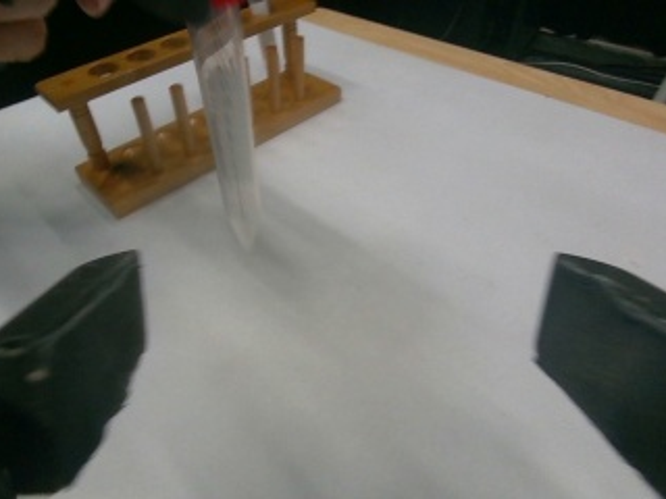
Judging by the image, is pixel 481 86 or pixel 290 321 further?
pixel 481 86

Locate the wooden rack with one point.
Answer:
[188, 115]

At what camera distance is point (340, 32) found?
1.994 feet

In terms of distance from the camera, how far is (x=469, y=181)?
355mm

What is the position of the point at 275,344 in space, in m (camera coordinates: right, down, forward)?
(-0.032, 0.053, 0.252)

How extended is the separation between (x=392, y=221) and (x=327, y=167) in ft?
0.258

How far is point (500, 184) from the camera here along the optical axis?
1.159ft

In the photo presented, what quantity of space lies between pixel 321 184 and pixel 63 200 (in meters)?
0.202

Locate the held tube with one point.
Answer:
(232, 134)

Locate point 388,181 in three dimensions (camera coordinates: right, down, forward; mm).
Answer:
(42, -52, 354)

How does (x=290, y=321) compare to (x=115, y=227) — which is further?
(x=115, y=227)

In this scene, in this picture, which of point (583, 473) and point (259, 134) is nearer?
point (583, 473)

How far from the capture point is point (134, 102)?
0.975 feet

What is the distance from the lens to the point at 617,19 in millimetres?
1868

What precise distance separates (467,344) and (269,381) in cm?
11.0

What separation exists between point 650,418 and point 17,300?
31.4 cm

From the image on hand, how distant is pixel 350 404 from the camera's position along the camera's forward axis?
0.229 metres

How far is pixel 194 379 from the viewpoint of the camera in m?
0.235

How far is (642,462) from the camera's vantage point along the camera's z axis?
2.98 inches
